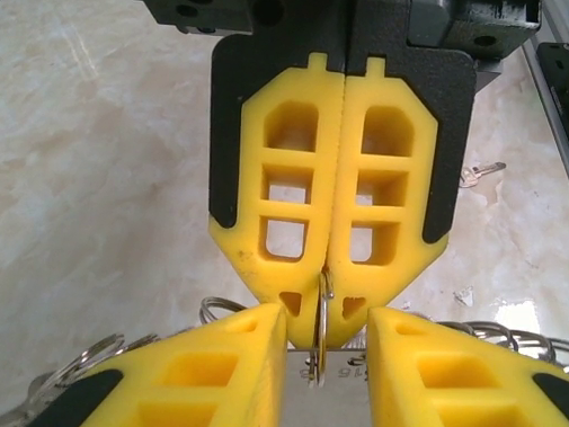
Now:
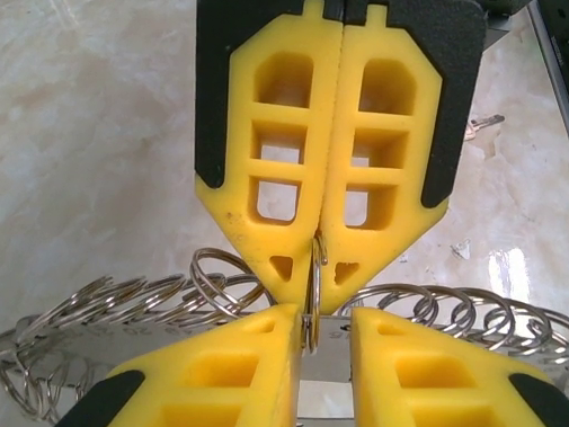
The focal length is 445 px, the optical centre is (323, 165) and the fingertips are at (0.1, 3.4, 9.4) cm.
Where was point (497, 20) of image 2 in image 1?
[489, 64]
